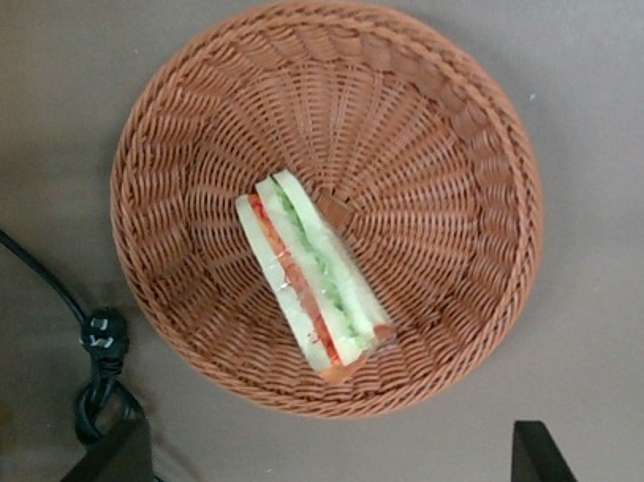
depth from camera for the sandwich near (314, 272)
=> ~15.5 in.
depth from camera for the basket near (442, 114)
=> ~16.6 in.
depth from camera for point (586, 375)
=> ~18.9 in.
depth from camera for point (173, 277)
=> ~18.5 in.
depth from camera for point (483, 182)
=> ~16.7 in.
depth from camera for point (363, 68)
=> ~16.7 in.
